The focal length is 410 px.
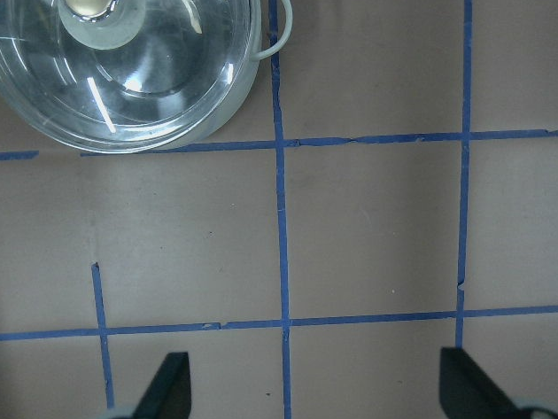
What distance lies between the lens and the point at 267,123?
1.676 feet

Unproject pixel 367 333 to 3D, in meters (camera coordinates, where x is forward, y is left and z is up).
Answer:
(0.556, -0.119, -0.168)

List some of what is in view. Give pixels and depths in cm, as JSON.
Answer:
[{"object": "lid", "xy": [129, 67], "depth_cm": 43.7}]

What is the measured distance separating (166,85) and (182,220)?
0.169 meters

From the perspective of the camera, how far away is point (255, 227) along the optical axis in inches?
20.89

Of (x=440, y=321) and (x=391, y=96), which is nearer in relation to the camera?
(x=391, y=96)

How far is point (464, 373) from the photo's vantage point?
124 mm

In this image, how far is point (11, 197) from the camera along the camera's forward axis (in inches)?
20.49

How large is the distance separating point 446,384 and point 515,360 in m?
0.527

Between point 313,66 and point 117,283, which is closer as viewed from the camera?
point 313,66

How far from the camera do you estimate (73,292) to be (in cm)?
54.1

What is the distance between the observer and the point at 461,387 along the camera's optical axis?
126 millimetres

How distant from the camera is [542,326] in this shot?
21.97 inches

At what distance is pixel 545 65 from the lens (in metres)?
0.505

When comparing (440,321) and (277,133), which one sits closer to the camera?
(277,133)

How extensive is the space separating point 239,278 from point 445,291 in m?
0.276

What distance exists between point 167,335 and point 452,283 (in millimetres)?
386

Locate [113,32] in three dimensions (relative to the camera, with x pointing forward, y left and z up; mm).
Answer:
(325, 130, 140)
